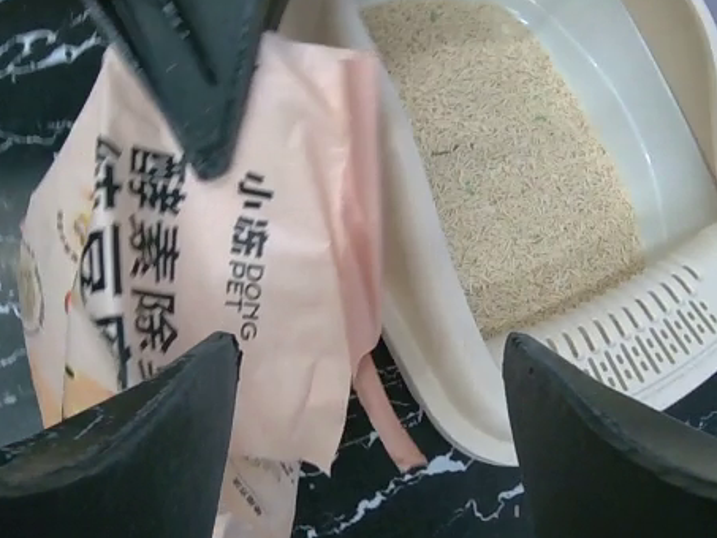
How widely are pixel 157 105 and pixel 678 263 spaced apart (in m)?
0.340

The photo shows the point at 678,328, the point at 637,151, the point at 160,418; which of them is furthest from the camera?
the point at 637,151

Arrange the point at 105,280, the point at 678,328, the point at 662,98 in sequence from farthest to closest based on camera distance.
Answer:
the point at 662,98, the point at 678,328, the point at 105,280

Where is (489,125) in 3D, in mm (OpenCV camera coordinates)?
(99, -108, 462)

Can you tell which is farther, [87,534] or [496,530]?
[496,530]

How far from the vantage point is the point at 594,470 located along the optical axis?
88mm

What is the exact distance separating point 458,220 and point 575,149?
12.6cm

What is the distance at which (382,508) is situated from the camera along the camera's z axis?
0.402 m

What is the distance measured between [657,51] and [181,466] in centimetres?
45.2

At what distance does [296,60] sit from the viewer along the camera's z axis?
0.746 ft

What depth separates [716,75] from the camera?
0.385 metres

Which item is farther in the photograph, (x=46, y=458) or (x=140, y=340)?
(x=140, y=340)

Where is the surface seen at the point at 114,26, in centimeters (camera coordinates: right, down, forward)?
(-8.3, -8.3, 21.4)

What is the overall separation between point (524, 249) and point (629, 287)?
8.4 centimetres

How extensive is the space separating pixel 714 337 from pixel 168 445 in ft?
1.245

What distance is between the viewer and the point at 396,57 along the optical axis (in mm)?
463

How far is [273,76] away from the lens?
0.746ft

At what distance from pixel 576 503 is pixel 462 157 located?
37.5 centimetres

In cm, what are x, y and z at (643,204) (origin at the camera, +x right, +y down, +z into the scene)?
(22.7, -5.1, 48.4)

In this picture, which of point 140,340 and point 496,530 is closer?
point 140,340

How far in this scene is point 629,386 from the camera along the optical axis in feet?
1.169

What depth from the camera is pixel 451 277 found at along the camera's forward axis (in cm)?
31.9

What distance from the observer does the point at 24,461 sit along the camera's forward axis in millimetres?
78
